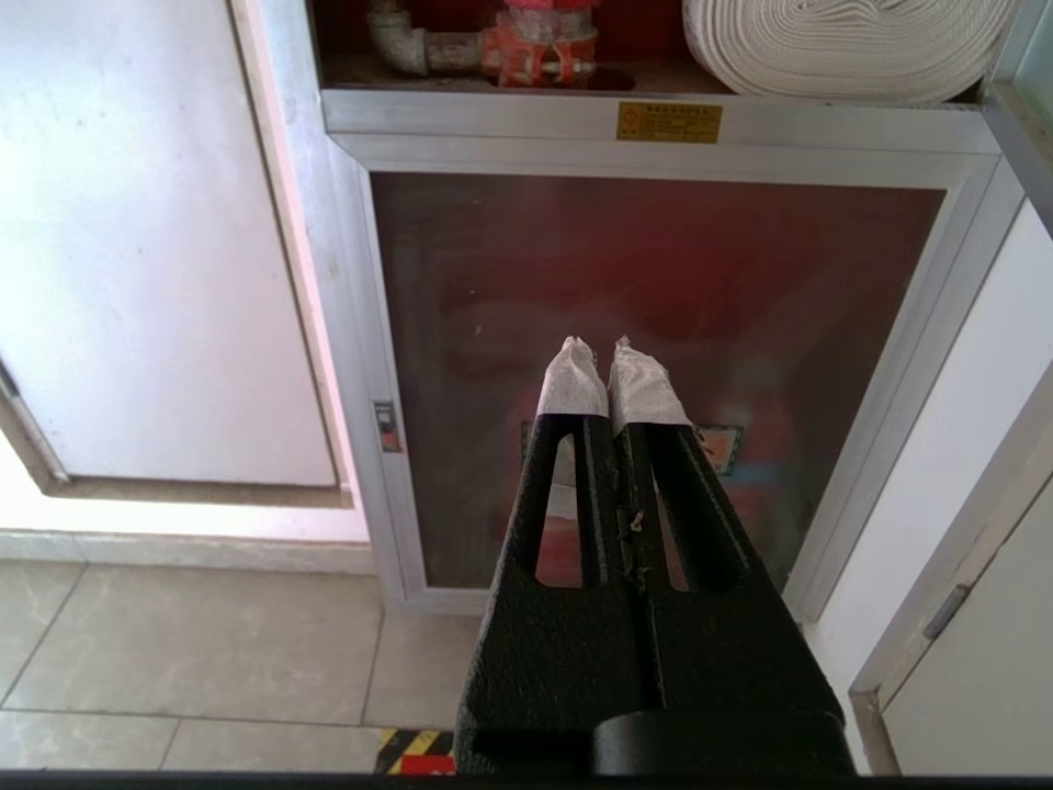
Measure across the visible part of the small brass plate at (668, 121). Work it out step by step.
Physical size ≈ 9.0 cm
Edges: (618, 120), (720, 124)
Size in the image = √((720 - 618)² + (124 - 120)²) = 102 px
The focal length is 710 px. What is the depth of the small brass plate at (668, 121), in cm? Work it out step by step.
Depth = focal length × physical size / size in the image = 710 × 9.0 / 102 = 62.6 cm
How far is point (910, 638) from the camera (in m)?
0.901
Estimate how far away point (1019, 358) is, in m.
0.664
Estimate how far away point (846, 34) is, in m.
0.607
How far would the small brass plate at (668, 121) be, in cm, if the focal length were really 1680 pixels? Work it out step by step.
Depth = focal length × physical size / size in the image = 1680 × 9.0 / 102 = 148.2 cm
